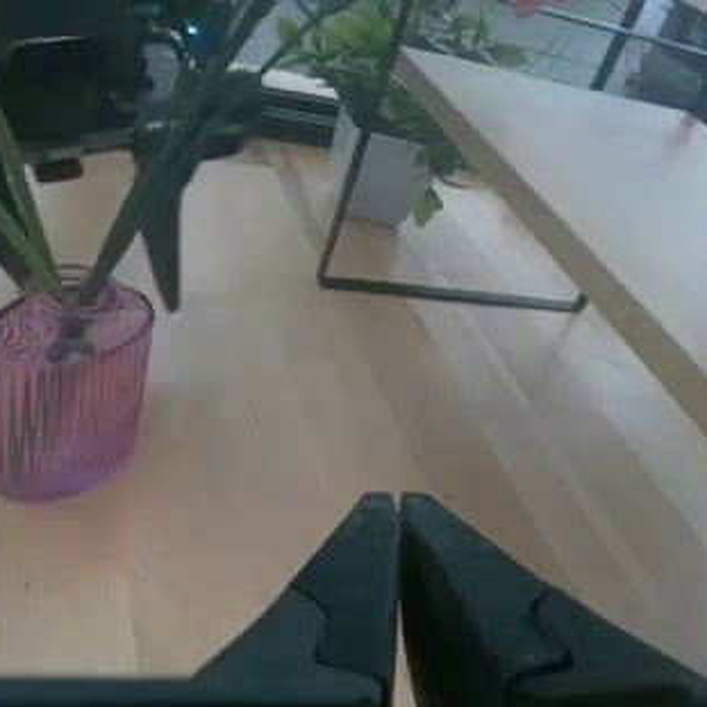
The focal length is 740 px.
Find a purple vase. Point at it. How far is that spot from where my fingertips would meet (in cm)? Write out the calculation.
Where the fingertips would meet: pixel (402, 530), depth ≈ 10.9 cm
Purple vase: pixel (64, 353), depth ≈ 26.8 cm
Ahead = object depth − fingertip depth = 26.8 − 10.9 = 15.9 cm
Right of the fingertips ≈ -10.7 cm
Down from the fingertips ≈ -3.7 cm
Total distance = √(ahead² + right² + down²) = √(15.9² + (-10.7)² + (-3.7)²) = 19.5 cm
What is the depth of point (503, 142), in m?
0.30
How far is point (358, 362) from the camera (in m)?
0.41
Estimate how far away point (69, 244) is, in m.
0.42
